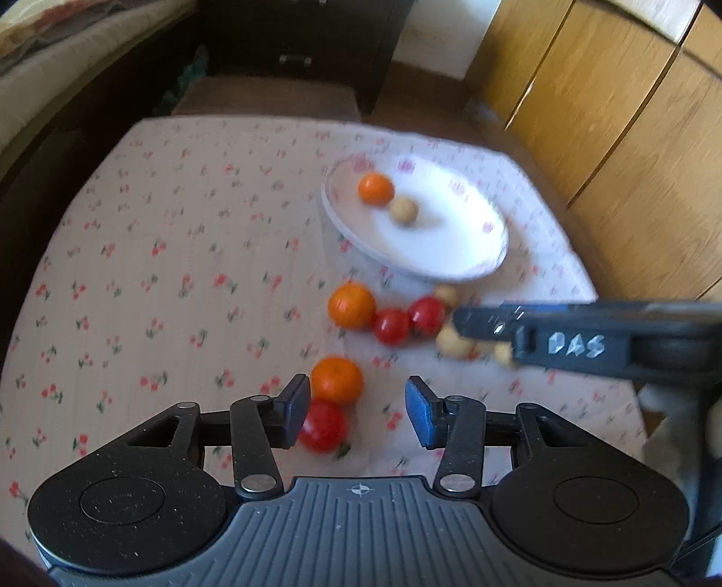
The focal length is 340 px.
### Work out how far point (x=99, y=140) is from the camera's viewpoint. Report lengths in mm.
About 316 mm.

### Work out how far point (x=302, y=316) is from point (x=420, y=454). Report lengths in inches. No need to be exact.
About 5 in.

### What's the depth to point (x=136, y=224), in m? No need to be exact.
About 0.25 m.

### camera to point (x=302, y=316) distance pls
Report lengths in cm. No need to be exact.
About 25 cm.

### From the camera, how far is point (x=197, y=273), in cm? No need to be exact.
About 24 cm.

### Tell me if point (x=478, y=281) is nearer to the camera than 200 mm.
No.

